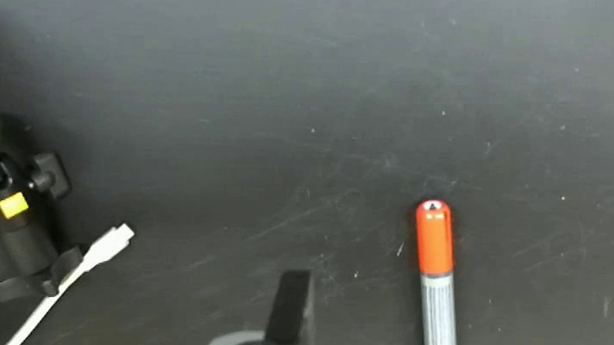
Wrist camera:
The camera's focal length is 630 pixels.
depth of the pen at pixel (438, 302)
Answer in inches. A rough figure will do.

Roughly 13 in

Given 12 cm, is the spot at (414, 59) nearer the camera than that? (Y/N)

N

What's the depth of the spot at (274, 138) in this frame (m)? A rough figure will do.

Roughly 0.32 m

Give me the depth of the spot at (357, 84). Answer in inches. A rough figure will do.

Roughly 12 in

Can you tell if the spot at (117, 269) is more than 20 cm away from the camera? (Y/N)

Y

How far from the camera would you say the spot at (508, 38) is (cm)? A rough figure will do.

Roughly 29 cm

